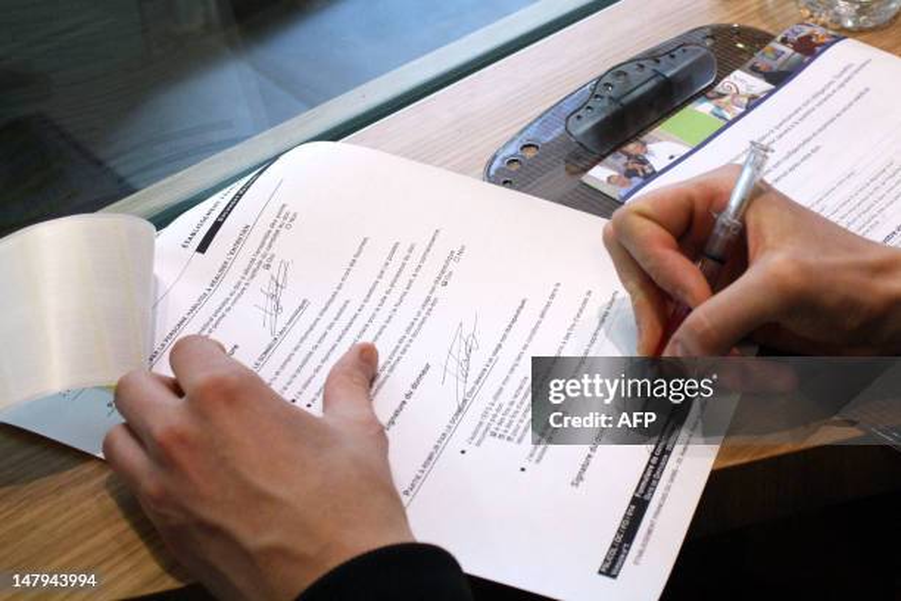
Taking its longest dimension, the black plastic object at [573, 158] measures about nineteen centimetres.
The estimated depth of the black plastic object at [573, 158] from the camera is ninety-three centimetres.
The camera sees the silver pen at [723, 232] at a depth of eighty centimetres.
